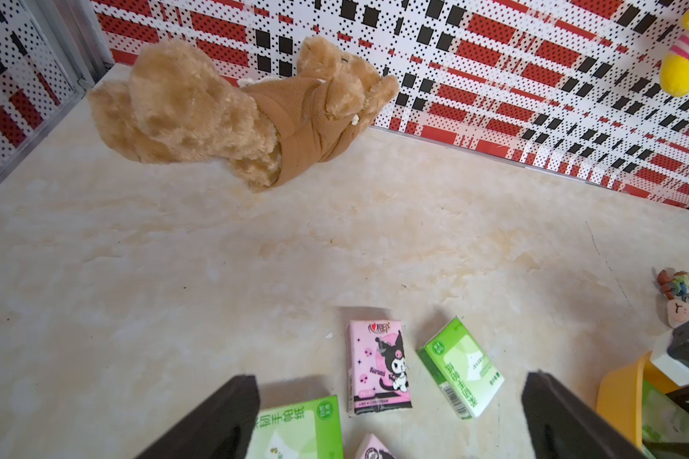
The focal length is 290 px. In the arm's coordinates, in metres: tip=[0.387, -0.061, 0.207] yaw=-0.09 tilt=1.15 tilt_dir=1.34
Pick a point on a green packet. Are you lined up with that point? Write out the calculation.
Green packet: pixel (294, 451)
Going straight down, the gripper lands at: (325, 430)
Gap right in the picture ≈ -0.021 m
Gap up in the picture ≈ -0.012 m
Picture right, in the arm's axes = (cos(yaw), sin(yaw)) = (cos(-0.09), sin(-0.09)) = (0.996, -0.090)
Picture up, in the arm's axes = (-sin(yaw), cos(yaw)) = (0.090, 0.996)
Move = gap right × picture right + gap up × picture up = -0.021 × (0.996, -0.090) + (-0.012) × (0.090, 0.996) = (-0.022, -0.010) m
Goal = tip + move = (0.387, -0.061) + (-0.022, -0.010) = (0.365, -0.071) m
Distance to move = √((-0.022)² + (-0.010)²) = 0.024 m
Lined up (within 0.02 m)? 0.024 ≥ 0.02, so no
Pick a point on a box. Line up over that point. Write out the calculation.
Box: pixel (467, 375)
Going straight down, the gripper lands at: (325, 430)
Gap right in the picture ≈ 0.129 m
Gap up in the picture ≈ 0.043 m
Picture right, in the arm's axes = (cos(yaw), sin(yaw)) = (cos(-0.09), sin(-0.09)) = (0.996, -0.090)
Picture up, in the arm's axes = (-sin(yaw), cos(yaw)) = (0.090, 0.996)
Move = gap right × picture right + gap up × picture up = 0.129 × (0.996, -0.090) + 0.043 × (0.090, 0.996) = (0.132, 0.031) m
Goal = tip + move = (0.387, -0.061) + (0.132, 0.031) = (0.519, -0.030) m
Distance to move = √(0.132² + 0.031²) = 0.136 m
Lined up already (within 0.02 m)? 0.136 ≥ 0.02, so no
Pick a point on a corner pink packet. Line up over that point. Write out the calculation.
Corner pink packet: pixel (378, 370)
Going straight down, the gripper lands at: (325, 430)
Gap right in the picture ≈ 0.040 m
Gap up in the picture ≈ 0.042 m
Picture right, in the arm's axes = (cos(yaw), sin(yaw)) = (cos(-0.09), sin(-0.09)) = (0.996, -0.090)
Picture up, in the arm's axes = (-sin(yaw), cos(yaw)) = (0.090, 0.996)
Move = gap right × picture right + gap up × picture up = 0.040 × (0.996, -0.090) + 0.042 × (0.090, 0.996) = (0.044, 0.038) m
Goal = tip + move = (0.387, -0.061) + (0.044, 0.038) = (0.431, -0.023) m
Distance to move = √(0.044² + 0.038²) = 0.058 m
Lined up already (within 0.02 m)? 0.058 ≥ 0.02, so no
